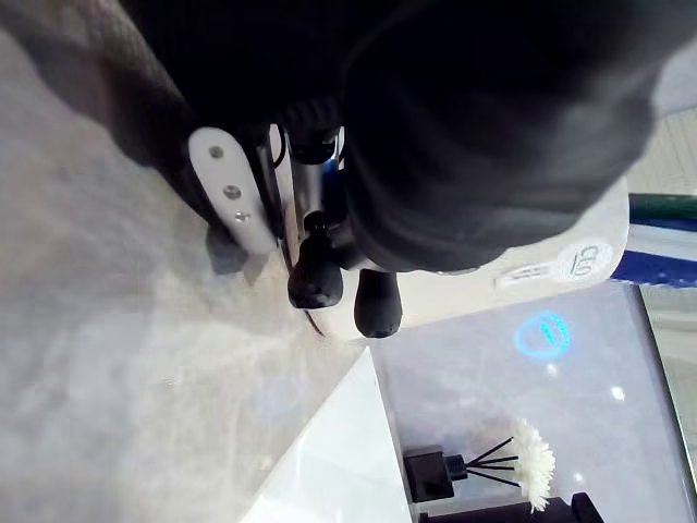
Please tell me the depth of point column 229, row 143 as seen from the camera. [centimeters] No need to be exact. Answer in a sentence. The estimated depth of point column 229, row 143 from the camera is 8 centimetres.
Please tell me the depth of point column 185, row 369 as seen from the camera. [centimeters] No need to be exact. Answer in a sentence. The estimated depth of point column 185, row 369 from the camera is 6 centimetres.
Please tell me the depth of point column 414, row 376 as seen from the camera. [centimeters] No need to be exact. Answer in a sentence. The estimated depth of point column 414, row 376 from the camera is 38 centimetres.
Please tell me the depth of point column 249, row 287 as seen from the camera. [centimeters] No need to be exact. Answer in a sentence. The estimated depth of point column 249, row 287 from the camera is 11 centimetres.
Please tell me the depth of point column 132, row 28 as seen from the camera. [centimeters] No need to be exact. Answer in a sentence. The estimated depth of point column 132, row 28 from the camera is 6 centimetres.
